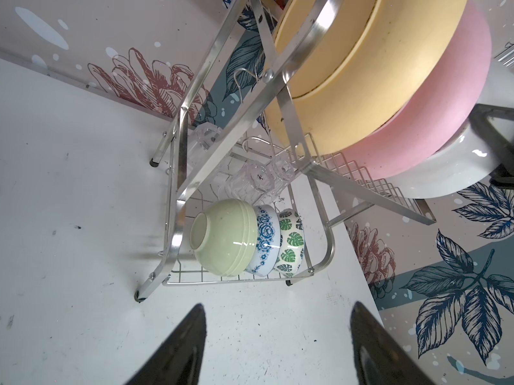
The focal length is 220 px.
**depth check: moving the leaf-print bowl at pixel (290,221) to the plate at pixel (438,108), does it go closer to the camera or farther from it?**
closer

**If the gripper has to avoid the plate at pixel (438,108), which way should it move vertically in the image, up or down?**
down

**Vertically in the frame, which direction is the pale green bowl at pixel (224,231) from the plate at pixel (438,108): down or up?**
down

